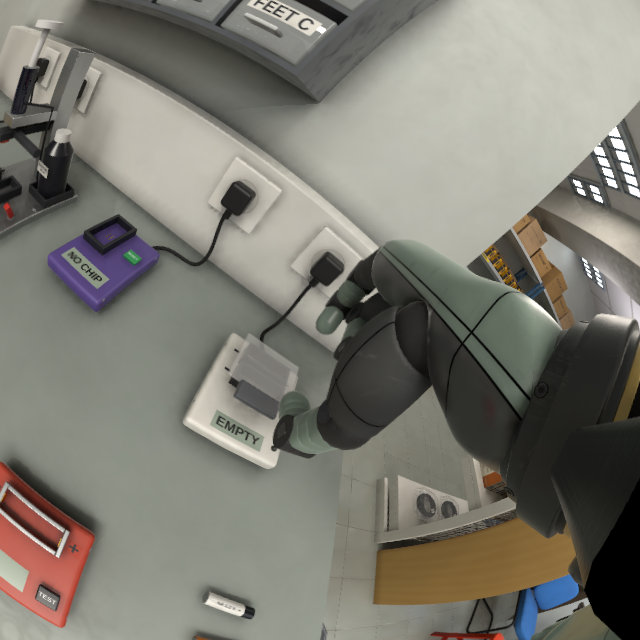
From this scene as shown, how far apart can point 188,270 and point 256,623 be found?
45.8 cm

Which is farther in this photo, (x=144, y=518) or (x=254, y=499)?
(x=254, y=499)

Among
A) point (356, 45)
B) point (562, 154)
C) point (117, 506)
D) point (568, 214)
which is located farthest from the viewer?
point (568, 214)

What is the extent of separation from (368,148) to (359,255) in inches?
6.52

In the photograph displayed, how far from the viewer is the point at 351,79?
28.6 cm

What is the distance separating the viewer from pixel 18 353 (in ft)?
0.48

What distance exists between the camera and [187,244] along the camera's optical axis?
41.0 cm

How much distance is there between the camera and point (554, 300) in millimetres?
2790

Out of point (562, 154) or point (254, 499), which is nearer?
point (254, 499)

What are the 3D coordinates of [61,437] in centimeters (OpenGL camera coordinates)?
(-22.5, -10.2, -14.7)

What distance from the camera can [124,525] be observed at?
14.2 cm

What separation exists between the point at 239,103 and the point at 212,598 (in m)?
0.60

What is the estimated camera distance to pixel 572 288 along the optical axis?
3.01 metres

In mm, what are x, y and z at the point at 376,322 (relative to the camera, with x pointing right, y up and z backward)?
(21, -1, -99)

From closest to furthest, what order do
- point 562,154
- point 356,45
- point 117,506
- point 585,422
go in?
point 585,422
point 117,506
point 356,45
point 562,154

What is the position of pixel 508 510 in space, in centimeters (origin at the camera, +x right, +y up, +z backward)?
(82.1, -83.0, -79.0)

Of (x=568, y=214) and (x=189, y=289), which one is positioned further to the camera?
(x=568, y=214)

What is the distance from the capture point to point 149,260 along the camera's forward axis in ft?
1.00

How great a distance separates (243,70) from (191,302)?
368 mm

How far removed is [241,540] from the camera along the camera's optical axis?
0.662 ft

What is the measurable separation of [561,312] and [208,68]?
4418mm

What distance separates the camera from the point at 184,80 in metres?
0.29

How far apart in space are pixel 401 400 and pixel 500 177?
17.11 inches
